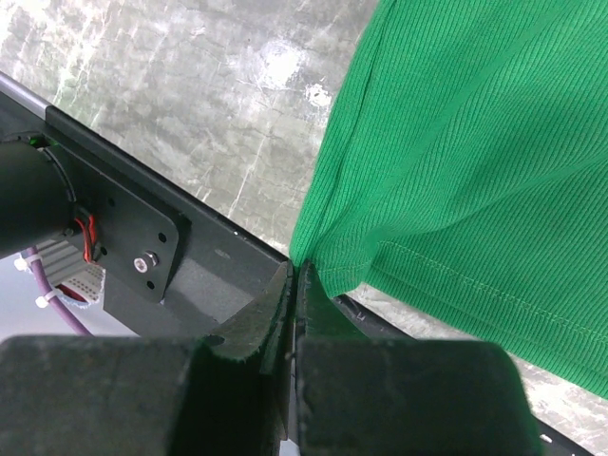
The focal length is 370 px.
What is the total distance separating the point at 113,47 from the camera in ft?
0.633

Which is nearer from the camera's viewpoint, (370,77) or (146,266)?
(370,77)

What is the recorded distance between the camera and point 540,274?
149 mm

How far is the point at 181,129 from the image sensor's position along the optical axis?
196 millimetres

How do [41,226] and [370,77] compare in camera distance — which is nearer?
[370,77]

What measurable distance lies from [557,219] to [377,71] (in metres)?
0.088

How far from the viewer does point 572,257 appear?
0.143 m

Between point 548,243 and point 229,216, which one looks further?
point 229,216

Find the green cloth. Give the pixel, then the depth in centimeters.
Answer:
(475,142), 13.9 centimeters

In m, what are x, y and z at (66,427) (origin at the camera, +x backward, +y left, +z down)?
(-0.029, 0.019, 0.016)

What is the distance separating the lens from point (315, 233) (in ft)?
0.499

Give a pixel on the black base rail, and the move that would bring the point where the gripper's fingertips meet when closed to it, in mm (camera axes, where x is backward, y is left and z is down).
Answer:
(200,275), offset (-78, 62, 12)

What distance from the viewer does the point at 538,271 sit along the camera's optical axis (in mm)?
149

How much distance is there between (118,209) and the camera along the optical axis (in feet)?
0.731

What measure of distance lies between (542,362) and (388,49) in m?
0.145

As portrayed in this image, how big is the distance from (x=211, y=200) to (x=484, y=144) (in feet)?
0.454

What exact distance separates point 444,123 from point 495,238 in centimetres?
5.2

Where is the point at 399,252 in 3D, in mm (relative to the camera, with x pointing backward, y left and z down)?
(-168, -40, 12)

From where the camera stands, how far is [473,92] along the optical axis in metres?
0.133
